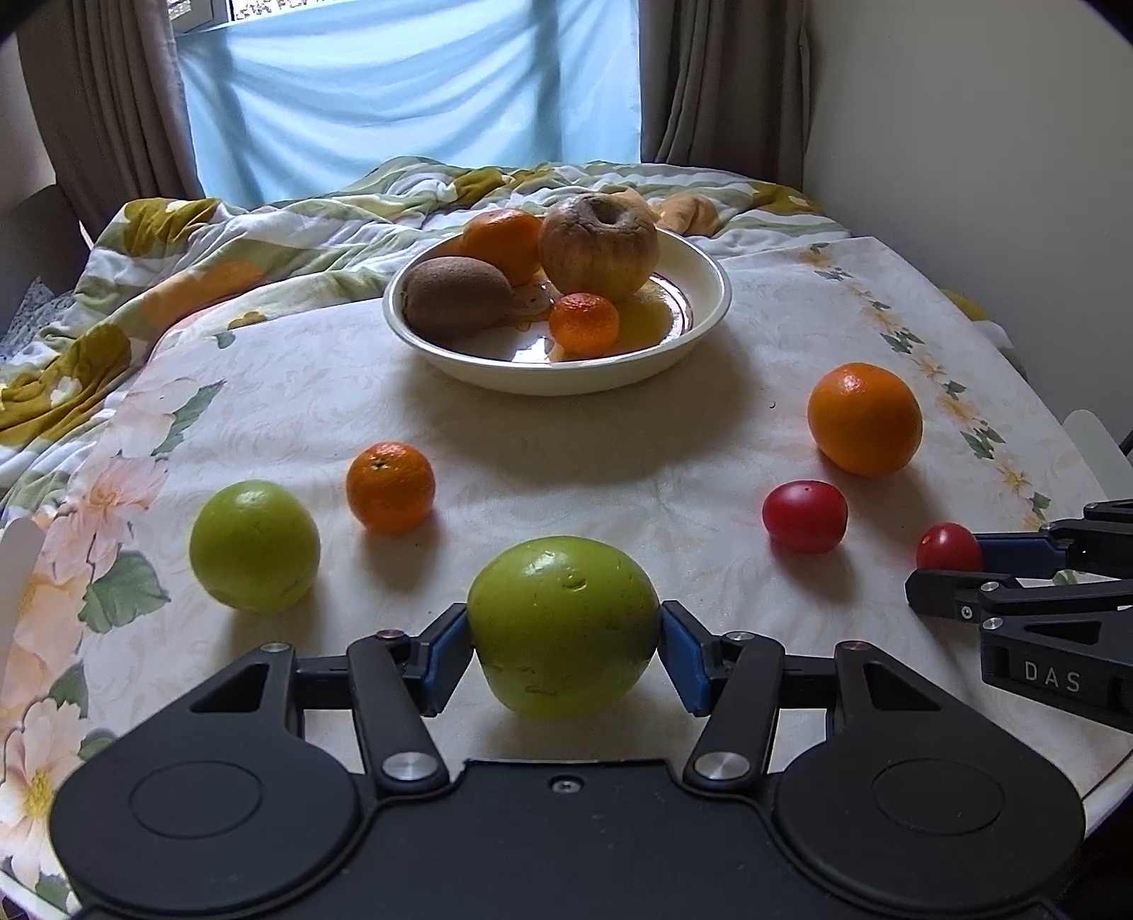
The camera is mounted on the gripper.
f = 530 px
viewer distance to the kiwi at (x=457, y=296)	10.4 in
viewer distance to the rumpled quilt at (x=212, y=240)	27.7 in
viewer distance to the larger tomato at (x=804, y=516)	7.3 in
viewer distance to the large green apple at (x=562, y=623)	4.8 in
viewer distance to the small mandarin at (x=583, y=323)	9.9 in
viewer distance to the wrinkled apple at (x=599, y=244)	10.3 in
